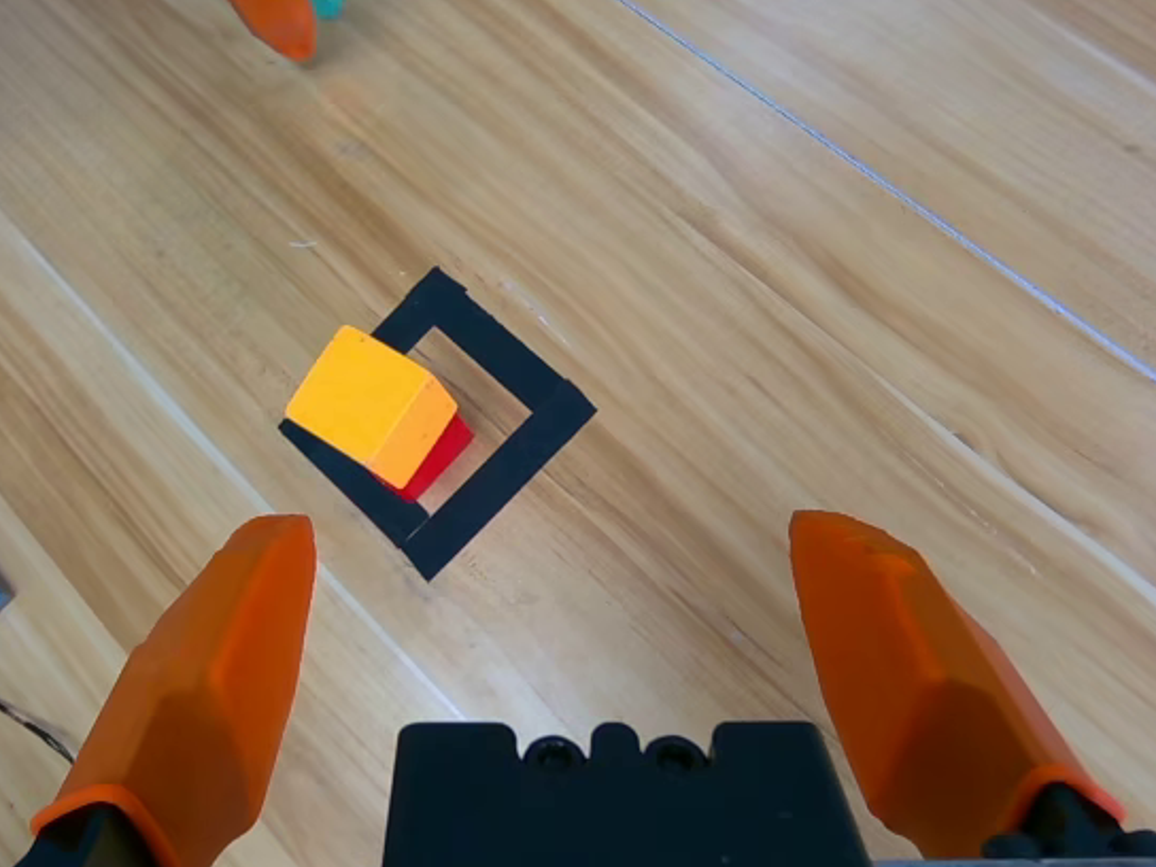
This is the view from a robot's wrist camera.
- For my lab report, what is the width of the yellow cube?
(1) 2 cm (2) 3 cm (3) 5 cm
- 3
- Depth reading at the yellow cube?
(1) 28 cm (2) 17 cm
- 1
